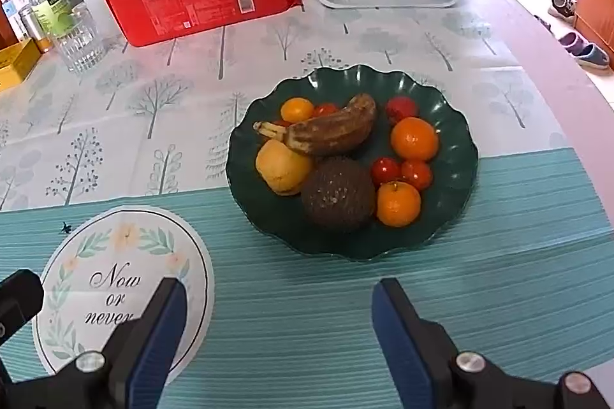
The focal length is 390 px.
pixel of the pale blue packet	not in frame
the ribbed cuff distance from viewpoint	not found
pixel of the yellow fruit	x=282, y=166
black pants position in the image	not found
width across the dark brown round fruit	2.4 inches
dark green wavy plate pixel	x=456, y=192
